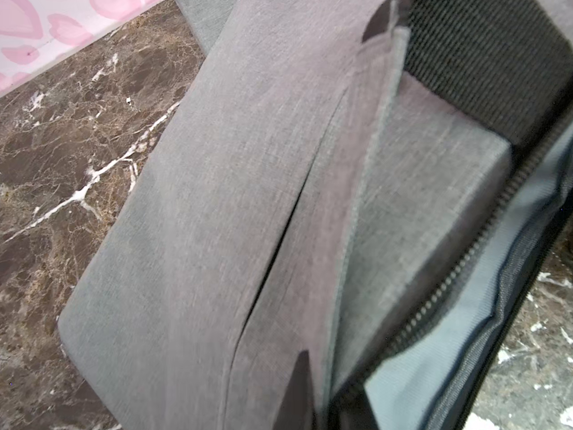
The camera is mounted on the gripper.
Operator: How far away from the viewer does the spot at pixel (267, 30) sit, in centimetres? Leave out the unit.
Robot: 21.9
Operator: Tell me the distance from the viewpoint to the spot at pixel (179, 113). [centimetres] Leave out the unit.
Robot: 26.5
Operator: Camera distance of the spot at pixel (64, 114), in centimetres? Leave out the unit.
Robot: 41.0
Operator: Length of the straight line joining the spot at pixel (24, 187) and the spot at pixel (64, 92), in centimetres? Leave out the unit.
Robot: 12.1
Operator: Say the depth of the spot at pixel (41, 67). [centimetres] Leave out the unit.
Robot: 46.1
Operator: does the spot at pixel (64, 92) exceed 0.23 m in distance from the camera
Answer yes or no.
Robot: yes
